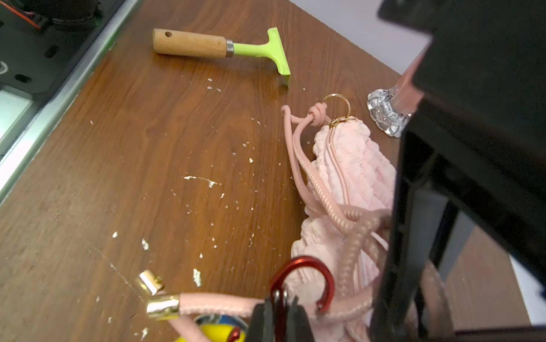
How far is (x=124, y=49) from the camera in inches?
10.97

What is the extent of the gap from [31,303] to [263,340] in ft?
0.616

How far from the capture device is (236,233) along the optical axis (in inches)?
9.88

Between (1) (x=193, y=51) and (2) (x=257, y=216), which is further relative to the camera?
(1) (x=193, y=51)

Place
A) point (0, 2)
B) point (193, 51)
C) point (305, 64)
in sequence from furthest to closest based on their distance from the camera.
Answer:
point (305, 64) → point (193, 51) → point (0, 2)

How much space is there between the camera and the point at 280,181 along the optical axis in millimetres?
305

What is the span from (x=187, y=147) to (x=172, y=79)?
0.088m

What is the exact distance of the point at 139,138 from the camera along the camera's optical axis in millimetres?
246

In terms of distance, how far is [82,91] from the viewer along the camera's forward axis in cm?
23.7

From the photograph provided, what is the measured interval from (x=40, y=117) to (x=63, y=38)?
76mm

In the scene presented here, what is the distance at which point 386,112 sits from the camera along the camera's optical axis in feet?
1.379

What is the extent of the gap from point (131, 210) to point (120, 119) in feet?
0.297

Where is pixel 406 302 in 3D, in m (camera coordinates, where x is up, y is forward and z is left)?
(-0.046, 0.094, -0.050)

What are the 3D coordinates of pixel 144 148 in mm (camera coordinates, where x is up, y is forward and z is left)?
(21, 244, 129)

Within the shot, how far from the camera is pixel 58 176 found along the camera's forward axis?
0.662 ft

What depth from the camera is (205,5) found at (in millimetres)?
376

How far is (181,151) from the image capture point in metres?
0.262

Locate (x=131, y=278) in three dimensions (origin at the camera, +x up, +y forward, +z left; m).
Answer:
(-0.080, 0.195, 0.113)

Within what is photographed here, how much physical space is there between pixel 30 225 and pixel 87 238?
0.038 metres

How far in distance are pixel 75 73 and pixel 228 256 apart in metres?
0.227

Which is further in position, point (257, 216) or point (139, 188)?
point (257, 216)

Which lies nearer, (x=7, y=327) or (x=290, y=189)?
(x=7, y=327)

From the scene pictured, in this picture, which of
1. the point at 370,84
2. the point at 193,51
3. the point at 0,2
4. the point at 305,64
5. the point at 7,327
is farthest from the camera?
the point at 370,84
